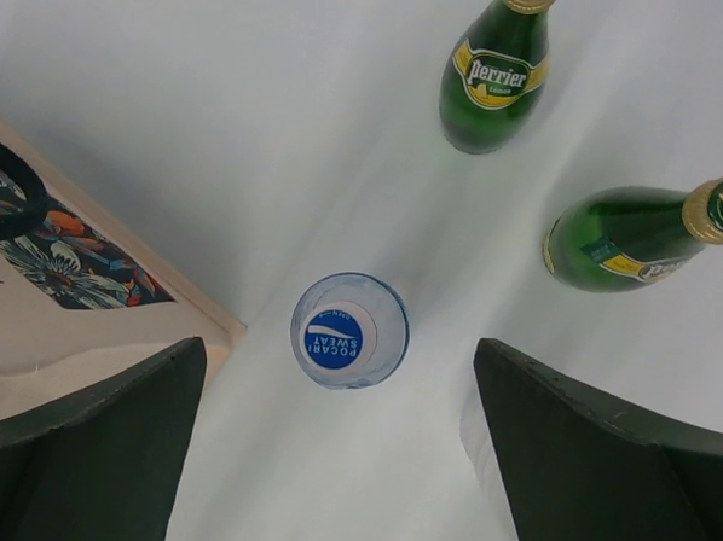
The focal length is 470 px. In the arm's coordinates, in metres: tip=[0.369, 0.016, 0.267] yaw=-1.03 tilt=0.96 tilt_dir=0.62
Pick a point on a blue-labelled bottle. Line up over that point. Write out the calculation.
Blue-labelled bottle: at (350, 330)
Going straight down, the gripper lands at: (352, 342)
Offset right in the picture ≈ -0.001 m
Offset up in the picture ≈ 0.004 m
Picture right, in the arm's axes = (cos(yaw), sin(yaw)) = (cos(-1.03), sin(-1.03)) = (0.515, -0.857)
Picture up, in the arm's axes = (-sin(yaw), cos(yaw)) = (0.857, 0.515)
Move = offset right × picture right + offset up × picture up = -0.001 × (0.515, -0.857) + 0.004 × (0.857, 0.515) = (0.003, 0.003) m
Target = tip + move = (0.369, 0.016) + (0.003, 0.003) = (0.372, 0.019) m
Length of the move = √(0.003² + 0.003²) = 0.004 m
Lined up already (within 0.02 m)? 0.004 < 0.02, so yes
